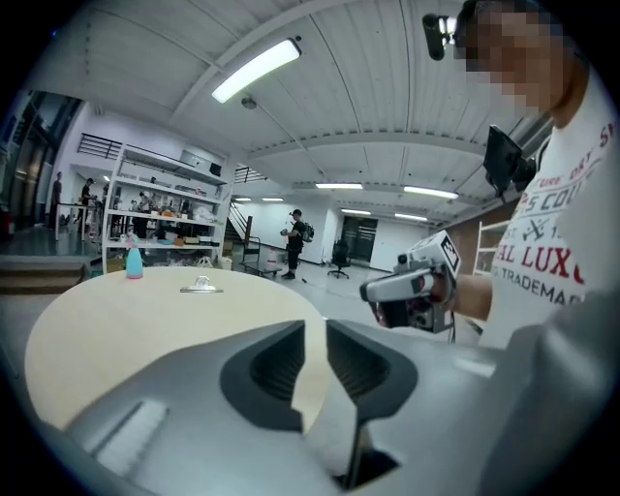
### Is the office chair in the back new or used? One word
Unknown

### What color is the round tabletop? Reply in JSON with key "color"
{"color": "beige"}

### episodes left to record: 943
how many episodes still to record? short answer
943 episodes

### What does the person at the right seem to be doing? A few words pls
operating a handheld gripper device

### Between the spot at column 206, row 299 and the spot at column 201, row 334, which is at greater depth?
The spot at column 206, row 299.

